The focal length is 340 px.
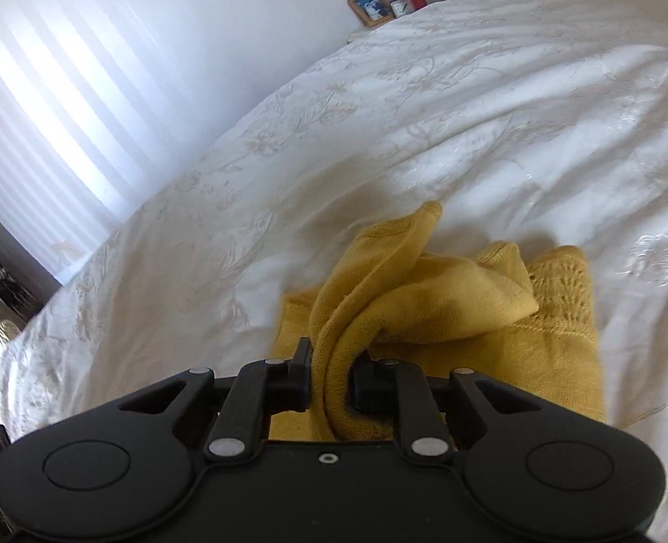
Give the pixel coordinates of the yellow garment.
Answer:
[418,301]

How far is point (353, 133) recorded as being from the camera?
43.7 cm

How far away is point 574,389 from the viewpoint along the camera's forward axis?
12.4cm

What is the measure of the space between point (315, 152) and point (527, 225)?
0.983 feet

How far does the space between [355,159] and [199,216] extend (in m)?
0.26

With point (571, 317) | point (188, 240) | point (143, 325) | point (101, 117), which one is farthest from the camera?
point (101, 117)

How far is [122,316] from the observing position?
42.9 cm

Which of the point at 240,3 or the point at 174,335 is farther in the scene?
the point at 240,3

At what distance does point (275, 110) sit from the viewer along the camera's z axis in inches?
23.56

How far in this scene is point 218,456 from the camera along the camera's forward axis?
54 millimetres

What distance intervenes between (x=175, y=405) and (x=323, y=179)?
356mm

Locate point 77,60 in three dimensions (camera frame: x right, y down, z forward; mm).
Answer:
(-951, -782, 823)

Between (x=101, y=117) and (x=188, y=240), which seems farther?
(x=101, y=117)

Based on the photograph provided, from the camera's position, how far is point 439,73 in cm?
43.5

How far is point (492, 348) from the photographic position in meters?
0.15

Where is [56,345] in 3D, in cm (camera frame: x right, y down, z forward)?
(-50.5, 13.7, 46.8)

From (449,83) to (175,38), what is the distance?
1153 millimetres

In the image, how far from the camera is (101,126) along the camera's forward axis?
1004 millimetres
